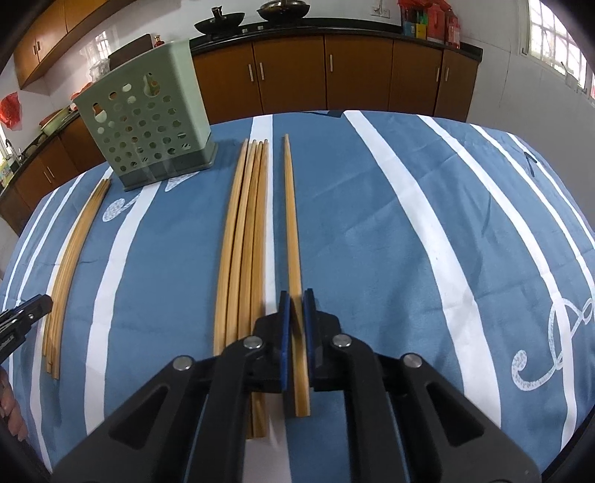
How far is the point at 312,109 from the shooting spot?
1.196 meters

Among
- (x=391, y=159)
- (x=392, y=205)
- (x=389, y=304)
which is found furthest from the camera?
(x=391, y=159)

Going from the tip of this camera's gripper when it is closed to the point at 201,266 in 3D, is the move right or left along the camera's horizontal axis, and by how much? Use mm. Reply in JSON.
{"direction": "left", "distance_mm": 67}

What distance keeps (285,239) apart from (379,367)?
111mm

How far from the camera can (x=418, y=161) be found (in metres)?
0.210

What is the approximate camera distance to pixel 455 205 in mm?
168

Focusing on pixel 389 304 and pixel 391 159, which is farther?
pixel 391 159

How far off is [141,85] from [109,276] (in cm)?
17.4

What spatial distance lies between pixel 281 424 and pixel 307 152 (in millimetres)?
231

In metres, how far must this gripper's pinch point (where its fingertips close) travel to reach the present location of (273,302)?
0.015

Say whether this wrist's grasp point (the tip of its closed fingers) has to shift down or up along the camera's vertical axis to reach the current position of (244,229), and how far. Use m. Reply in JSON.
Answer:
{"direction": "up", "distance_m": 0.046}

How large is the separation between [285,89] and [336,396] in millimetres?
1358

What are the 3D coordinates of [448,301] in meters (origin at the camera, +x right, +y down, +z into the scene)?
(0.097, 0.038, 0.118)

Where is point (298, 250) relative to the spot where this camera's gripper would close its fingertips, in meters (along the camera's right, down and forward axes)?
(0.000, -0.031, 0.020)

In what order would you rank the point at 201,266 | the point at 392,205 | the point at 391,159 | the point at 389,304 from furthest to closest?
the point at 391,159, the point at 392,205, the point at 201,266, the point at 389,304

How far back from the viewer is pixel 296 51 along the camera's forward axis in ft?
2.933

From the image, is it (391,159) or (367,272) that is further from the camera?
(391,159)

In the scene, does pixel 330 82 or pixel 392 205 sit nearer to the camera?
pixel 392 205

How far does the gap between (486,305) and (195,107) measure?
299mm

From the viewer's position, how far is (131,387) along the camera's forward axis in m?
0.096

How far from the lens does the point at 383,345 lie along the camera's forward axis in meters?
0.110

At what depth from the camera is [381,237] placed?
0.153 metres

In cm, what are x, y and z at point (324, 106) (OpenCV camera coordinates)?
(16.8, -81.7, 118.7)

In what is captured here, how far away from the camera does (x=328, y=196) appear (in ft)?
0.596

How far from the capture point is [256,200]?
0.180m

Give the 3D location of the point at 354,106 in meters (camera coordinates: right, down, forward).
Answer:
(0.359, -0.838, 1.199)

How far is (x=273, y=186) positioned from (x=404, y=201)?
0.373ft
